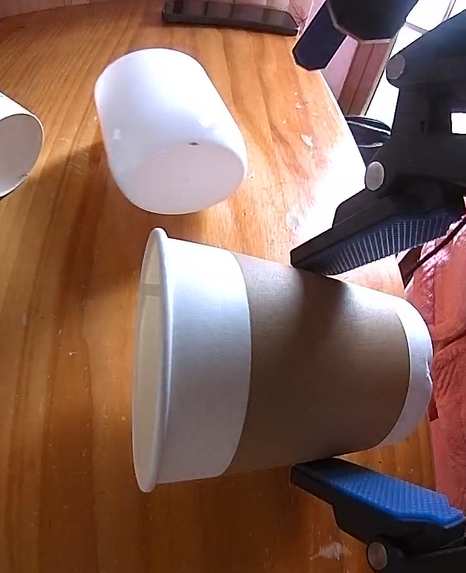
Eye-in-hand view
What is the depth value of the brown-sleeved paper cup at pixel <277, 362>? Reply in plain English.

Approximately 0.083 meters.

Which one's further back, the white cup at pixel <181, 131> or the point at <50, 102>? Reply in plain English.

The more distant is the point at <50, 102>.

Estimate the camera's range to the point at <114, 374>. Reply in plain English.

It's 0.148 meters away.

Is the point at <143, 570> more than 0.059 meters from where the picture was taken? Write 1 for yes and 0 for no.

1

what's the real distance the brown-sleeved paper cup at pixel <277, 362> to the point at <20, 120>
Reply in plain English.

Straight line: 0.180 meters.

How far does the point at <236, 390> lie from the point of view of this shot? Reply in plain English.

The depth is 0.078 meters.

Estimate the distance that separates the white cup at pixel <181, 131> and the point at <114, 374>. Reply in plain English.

Roughly 0.104 meters in a straight line.

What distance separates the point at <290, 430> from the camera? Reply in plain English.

It's about 0.085 meters away.

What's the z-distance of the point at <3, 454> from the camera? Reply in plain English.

About 0.122 meters.

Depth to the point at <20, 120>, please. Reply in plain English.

Somewhere near 0.169 meters.

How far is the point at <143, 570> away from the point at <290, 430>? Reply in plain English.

Close to 0.083 meters.

